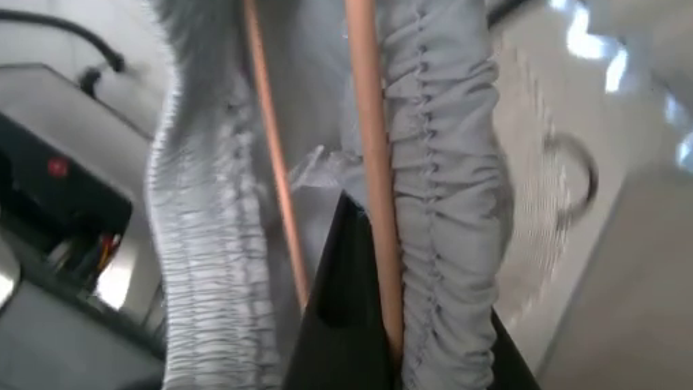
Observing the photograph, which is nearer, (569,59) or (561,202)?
(561,202)

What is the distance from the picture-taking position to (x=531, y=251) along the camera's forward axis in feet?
2.760

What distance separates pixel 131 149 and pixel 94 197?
0.379 feet

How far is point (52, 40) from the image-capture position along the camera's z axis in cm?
95.8

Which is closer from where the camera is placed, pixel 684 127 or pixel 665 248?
pixel 665 248

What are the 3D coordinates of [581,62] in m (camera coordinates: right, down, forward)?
(0.741, -0.419, 1.409)

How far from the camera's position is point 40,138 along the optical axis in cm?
72.3

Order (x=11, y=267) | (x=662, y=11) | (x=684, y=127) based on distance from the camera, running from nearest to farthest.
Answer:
(x=11, y=267), (x=662, y=11), (x=684, y=127)

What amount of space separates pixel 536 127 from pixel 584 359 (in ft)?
2.517

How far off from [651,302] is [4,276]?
136.6cm

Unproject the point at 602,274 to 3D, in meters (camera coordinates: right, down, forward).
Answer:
(0.766, 0.240, 1.328)

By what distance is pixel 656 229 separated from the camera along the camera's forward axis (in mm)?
1286

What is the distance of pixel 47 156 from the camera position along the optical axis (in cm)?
72.1

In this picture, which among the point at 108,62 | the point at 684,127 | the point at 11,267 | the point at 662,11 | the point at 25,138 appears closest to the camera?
the point at 11,267

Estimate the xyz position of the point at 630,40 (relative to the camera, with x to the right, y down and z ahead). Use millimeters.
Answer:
(856, -466, 1345)

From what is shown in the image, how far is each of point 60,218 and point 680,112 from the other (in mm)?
1785

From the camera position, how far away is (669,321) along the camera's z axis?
1097 mm

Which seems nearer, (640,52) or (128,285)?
(128,285)

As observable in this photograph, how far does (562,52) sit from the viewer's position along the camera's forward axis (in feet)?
4.547

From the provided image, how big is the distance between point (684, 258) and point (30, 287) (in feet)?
4.655

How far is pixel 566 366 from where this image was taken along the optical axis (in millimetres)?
1225

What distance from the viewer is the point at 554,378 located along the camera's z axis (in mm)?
1226

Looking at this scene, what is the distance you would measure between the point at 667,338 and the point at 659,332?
0.087 ft
